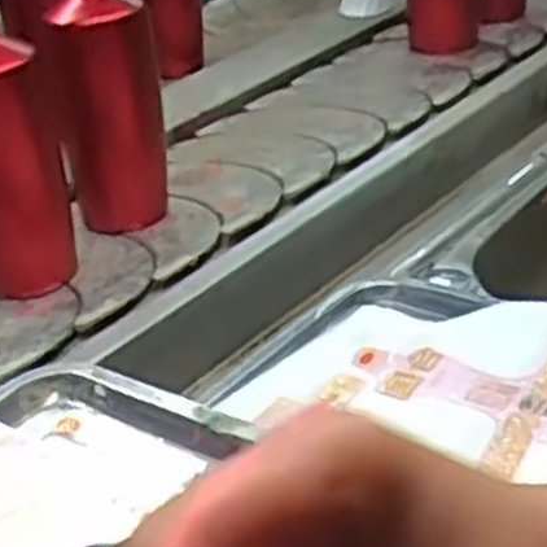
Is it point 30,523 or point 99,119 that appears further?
point 99,119

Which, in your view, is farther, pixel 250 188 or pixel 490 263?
pixel 490 263

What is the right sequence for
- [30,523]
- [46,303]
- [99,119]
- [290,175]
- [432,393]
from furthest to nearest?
1. [290,175]
2. [99,119]
3. [46,303]
4. [432,393]
5. [30,523]

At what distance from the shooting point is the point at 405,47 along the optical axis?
3.888 ft

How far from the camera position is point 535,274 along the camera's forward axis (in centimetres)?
113.4

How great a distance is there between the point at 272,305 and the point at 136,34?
0.233 metres

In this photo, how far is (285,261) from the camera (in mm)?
761

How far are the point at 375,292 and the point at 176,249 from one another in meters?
0.161

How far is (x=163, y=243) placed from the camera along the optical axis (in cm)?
78.6

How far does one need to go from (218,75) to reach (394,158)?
34.9cm

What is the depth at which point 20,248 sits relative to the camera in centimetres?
73.8

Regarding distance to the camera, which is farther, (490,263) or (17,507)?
(490,263)

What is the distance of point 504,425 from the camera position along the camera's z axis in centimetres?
57.8

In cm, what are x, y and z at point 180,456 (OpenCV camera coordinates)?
(-4.6, 9.2, 50.1)

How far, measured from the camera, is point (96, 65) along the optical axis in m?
0.779

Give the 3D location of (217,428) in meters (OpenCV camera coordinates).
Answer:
(-0.028, 0.078, 0.501)

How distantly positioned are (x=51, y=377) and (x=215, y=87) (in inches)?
25.08

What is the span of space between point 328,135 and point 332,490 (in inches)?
30.85

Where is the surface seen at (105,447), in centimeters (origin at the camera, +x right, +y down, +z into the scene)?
(-8.8, 9.2, 52.1)

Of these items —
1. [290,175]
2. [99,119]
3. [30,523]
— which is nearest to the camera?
[30,523]

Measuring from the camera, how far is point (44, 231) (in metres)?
0.736

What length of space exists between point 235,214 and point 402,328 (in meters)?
0.194

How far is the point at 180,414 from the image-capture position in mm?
513
